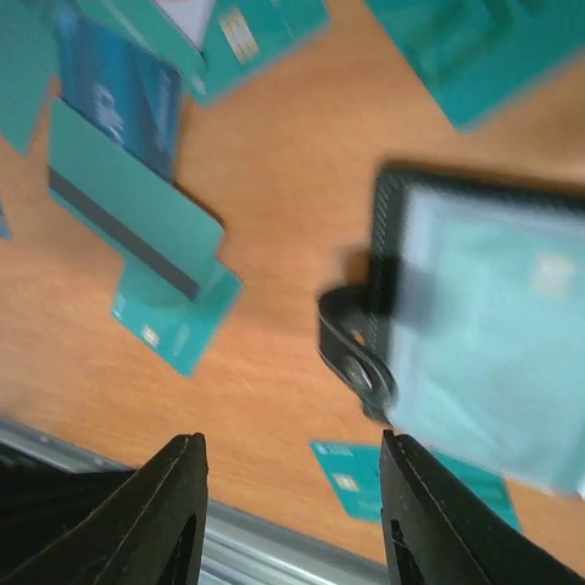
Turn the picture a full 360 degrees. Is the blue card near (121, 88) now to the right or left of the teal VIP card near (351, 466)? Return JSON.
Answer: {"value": "left"}
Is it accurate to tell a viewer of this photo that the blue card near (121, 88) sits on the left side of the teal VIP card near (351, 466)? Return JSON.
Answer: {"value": "yes"}
